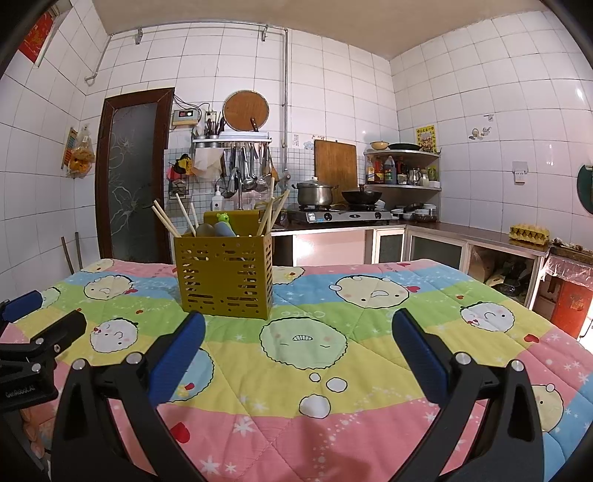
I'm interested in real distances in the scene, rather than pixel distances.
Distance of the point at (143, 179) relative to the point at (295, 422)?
Approximately 5.9 feet
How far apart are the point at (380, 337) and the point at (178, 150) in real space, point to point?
Approximately 5.7 feet
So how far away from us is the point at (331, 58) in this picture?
Approximately 5.6 feet
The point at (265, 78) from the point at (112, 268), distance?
Approximately 6.0 feet
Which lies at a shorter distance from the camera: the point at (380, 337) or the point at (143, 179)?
The point at (380, 337)
